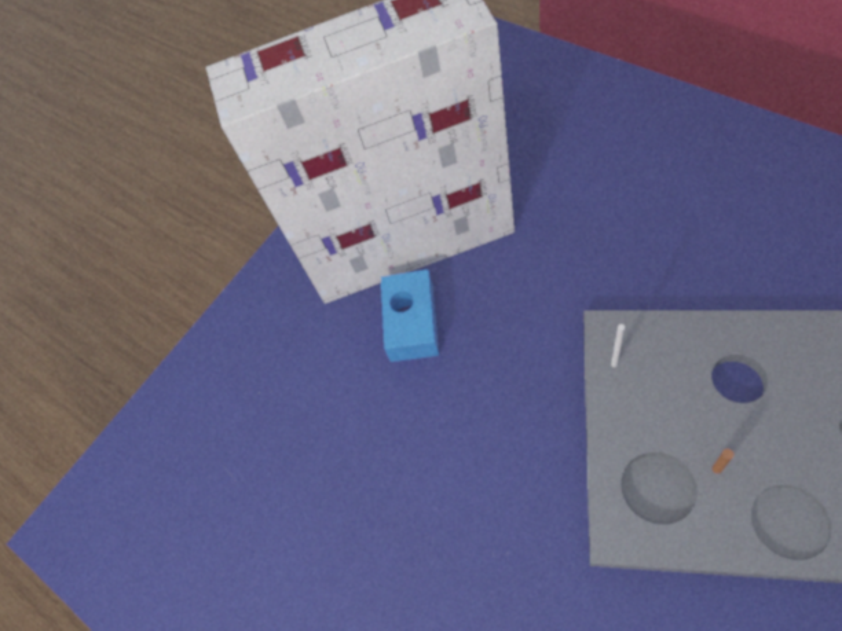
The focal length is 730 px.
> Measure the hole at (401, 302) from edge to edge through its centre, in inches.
0.8
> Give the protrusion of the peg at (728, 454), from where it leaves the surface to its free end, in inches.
1.4
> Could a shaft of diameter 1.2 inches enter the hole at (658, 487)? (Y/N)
Y
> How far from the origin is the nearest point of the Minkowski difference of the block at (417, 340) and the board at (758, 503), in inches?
4.6
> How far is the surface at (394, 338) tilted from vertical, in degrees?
89
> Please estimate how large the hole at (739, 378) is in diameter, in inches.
1.5
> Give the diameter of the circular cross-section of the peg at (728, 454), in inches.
0.3
